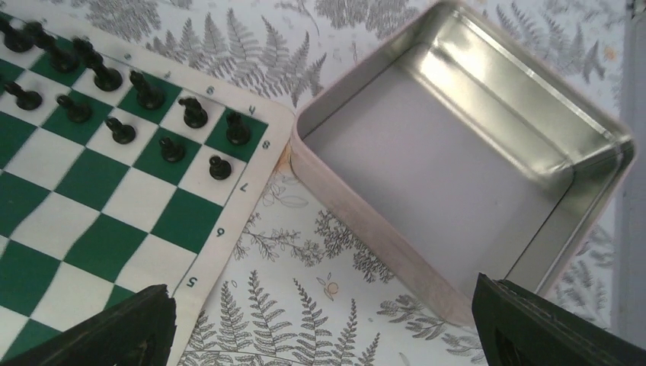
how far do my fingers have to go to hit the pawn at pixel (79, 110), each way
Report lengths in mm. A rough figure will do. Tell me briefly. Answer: Roughly 185 mm left, 20 mm up and 160 mm forward.
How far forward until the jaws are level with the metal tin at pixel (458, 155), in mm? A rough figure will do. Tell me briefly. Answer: Looks like 187 mm.
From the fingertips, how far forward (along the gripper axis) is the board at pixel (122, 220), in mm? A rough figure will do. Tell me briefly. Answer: Something like 116 mm.
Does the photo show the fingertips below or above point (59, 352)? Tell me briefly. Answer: The fingertips appear above point (59, 352) in the photo.
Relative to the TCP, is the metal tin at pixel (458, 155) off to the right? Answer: Yes
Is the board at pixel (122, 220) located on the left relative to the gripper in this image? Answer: Yes
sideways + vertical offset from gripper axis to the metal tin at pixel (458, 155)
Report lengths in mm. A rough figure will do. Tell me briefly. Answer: Move the gripper 105 mm right and 22 mm down.
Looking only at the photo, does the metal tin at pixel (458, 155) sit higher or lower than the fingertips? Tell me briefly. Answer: In the photo, the metal tin at pixel (458, 155) appears higher than the fingertips.
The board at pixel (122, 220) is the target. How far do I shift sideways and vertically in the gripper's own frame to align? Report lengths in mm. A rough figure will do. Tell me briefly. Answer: Go 144 mm left and 46 mm down.
